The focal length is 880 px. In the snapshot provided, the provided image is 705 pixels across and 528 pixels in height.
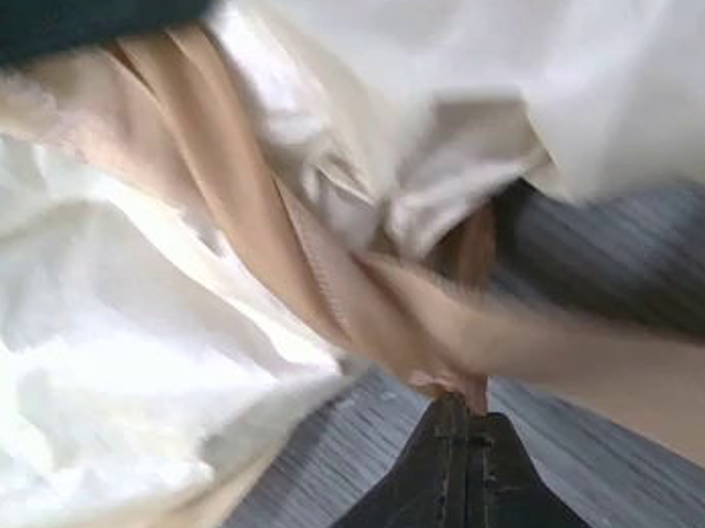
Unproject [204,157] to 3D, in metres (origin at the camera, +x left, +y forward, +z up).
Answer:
(0.020, 0.131, 0.015)

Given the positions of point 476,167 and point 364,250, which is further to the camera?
point 364,250

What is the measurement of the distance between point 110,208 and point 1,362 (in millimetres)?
31

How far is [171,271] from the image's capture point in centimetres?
14.7

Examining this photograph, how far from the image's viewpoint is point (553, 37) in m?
0.095

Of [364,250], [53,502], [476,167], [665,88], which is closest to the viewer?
[665,88]

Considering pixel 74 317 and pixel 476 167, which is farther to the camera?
pixel 74 317

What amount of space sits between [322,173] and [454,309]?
32 millimetres

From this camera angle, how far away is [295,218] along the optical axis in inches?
5.26

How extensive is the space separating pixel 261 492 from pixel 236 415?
62 mm

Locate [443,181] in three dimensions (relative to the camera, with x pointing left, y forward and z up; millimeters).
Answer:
(-13, 121, 11)

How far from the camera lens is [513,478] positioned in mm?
106

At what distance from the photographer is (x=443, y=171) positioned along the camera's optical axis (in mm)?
118

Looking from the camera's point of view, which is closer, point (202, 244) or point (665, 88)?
point (665, 88)

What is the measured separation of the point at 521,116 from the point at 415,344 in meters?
0.053

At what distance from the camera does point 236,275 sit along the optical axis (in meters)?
0.143

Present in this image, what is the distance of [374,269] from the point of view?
140mm

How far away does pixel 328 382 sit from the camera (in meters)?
0.147

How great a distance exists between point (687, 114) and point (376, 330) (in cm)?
6.4

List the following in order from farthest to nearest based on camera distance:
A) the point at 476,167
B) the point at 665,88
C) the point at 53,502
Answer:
the point at 53,502 → the point at 476,167 → the point at 665,88

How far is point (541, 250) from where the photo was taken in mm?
162

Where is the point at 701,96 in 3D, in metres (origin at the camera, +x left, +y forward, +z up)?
(-0.037, 0.090, 0.018)

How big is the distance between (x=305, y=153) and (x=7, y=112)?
0.137 feet
